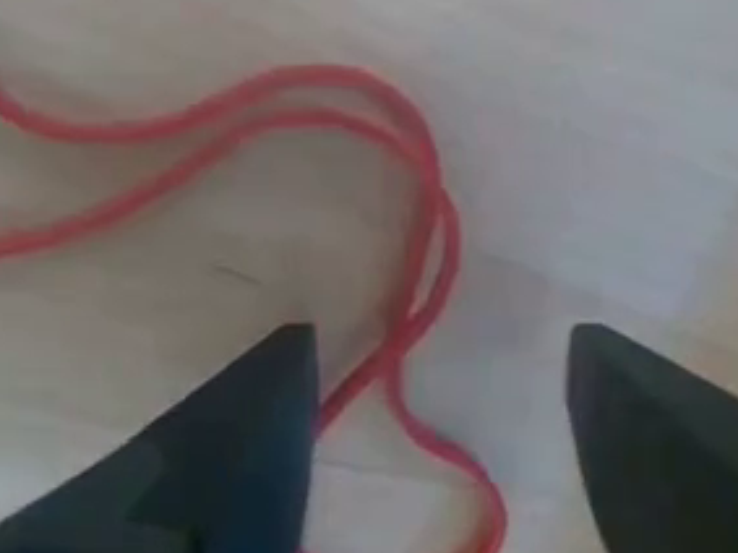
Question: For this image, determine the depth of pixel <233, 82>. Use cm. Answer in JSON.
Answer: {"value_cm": 9.6}

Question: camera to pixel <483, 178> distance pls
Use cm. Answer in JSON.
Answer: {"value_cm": 10.7}

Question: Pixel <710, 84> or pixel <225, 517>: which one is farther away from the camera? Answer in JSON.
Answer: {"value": "pixel <710, 84>"}

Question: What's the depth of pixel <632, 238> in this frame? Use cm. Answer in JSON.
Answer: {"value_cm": 11.6}

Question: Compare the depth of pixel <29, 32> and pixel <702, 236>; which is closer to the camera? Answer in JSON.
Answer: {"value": "pixel <29, 32>"}

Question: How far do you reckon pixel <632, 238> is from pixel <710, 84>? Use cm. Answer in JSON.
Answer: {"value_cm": 2.2}

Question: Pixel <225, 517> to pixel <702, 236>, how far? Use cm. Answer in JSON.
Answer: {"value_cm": 7.9}

